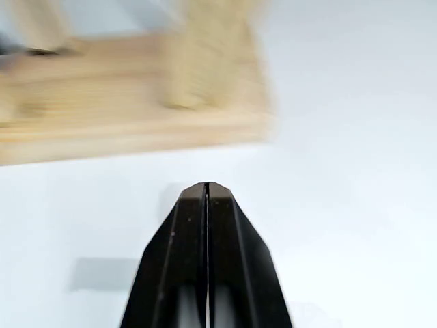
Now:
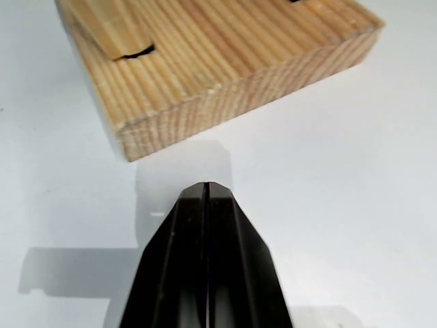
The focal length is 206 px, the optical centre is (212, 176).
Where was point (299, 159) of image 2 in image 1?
hidden
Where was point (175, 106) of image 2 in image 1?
moved
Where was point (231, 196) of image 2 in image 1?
on the gripper
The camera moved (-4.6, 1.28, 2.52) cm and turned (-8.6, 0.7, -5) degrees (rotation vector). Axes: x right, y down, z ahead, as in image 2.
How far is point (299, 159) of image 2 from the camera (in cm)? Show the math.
Match in image 1: hidden, so can't triangulate
Estimated depth ≈ 11.5 cm
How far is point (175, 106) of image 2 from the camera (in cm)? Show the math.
Match in image 1: it moved, so can't triangulate
Estimated depth ≈ 9.9 cm
